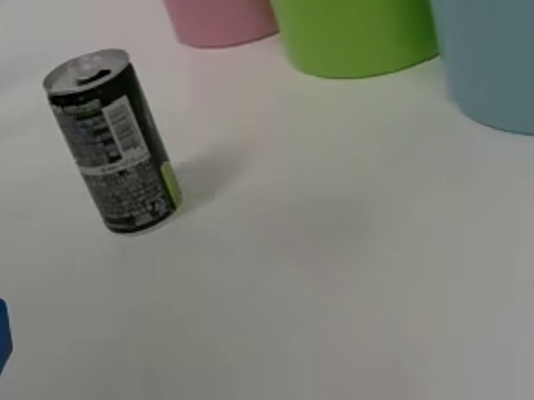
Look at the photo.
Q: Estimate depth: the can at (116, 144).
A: 0.412 m.
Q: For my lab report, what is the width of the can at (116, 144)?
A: 0.051 m.
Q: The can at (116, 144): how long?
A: 0.112 m.
